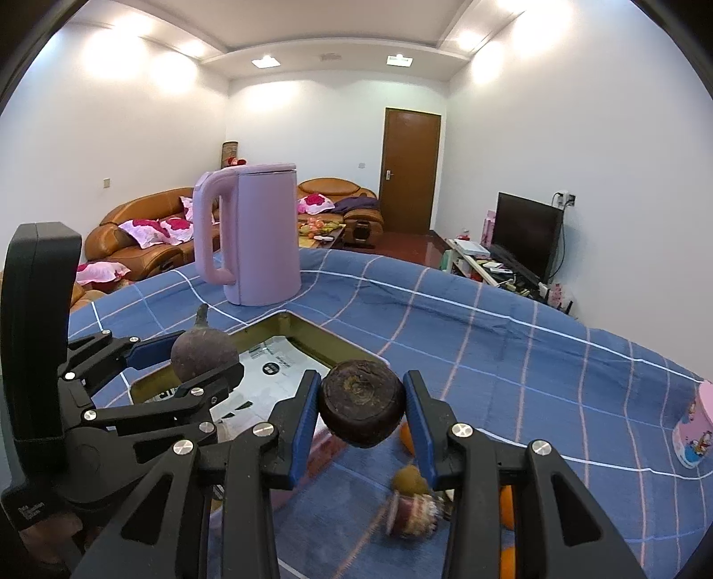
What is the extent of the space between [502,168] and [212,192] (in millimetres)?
2458

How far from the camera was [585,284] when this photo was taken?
1080mm

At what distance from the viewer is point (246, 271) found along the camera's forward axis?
1.250ft

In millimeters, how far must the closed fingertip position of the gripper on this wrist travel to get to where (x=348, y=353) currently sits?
135

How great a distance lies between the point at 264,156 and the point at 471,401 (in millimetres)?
4539

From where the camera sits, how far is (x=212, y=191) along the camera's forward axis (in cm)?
29.1

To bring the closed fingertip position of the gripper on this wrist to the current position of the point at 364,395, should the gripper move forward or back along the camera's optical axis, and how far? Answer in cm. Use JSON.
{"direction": "back", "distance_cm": 2.5}

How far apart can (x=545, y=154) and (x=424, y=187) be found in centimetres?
275.8

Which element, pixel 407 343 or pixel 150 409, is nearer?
pixel 150 409

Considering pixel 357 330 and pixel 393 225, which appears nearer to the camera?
pixel 357 330

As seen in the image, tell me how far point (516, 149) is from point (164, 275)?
2.404 m

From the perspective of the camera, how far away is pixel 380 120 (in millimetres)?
3466

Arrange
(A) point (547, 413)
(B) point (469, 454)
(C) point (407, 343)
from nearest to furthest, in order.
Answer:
(B) point (469, 454), (A) point (547, 413), (C) point (407, 343)

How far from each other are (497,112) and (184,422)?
2.952m

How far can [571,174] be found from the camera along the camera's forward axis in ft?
3.643

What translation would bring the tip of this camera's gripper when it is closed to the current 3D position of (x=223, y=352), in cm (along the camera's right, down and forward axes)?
(-8.9, -0.7, 3.0)

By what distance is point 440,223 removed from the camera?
12.719ft

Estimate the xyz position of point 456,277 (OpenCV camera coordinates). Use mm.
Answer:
(145, -43, 389)

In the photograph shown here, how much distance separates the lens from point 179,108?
87.49 inches

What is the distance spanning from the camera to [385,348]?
13.09 inches

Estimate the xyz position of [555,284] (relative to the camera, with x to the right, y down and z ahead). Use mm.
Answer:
(1172, -133, 1333)

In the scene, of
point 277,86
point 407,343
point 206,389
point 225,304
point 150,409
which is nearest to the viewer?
point 150,409

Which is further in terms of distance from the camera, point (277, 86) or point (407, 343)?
point (277, 86)

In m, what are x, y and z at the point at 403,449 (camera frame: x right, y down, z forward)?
(0.037, 0.120, 0.206)

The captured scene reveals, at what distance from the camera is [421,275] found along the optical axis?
402 millimetres

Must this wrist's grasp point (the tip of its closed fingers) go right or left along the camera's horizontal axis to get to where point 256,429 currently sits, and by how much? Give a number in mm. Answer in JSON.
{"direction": "left", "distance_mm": 32}

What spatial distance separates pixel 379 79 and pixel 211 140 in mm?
2740
